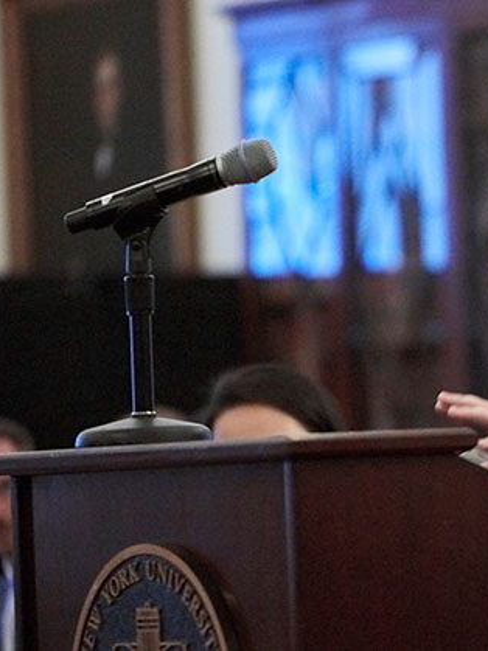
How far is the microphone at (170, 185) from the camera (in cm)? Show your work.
Edges: (68, 231), (274, 153)
Physical size across the line of sight ≈ 29.4 cm
Size in the image = √((274 − 68)² + (231 − 153)²) = 220 px
Focal length ≈ 4140 px
Distance from the camera = focal length × physical size / size in the image = 4140 × 29.4 / 220 = 553.3 cm
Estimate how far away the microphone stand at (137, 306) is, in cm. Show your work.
Edges: (127, 195), (141, 445)
Physical size across the line of sight ≈ 33.4 cm
Size in the image = √((141 − 127)² + (445 − 195)²) = 250 px
Distance from the camera = focal length × physical size / size in the image = 4140 × 33.4 / 250 = 553.1 cm
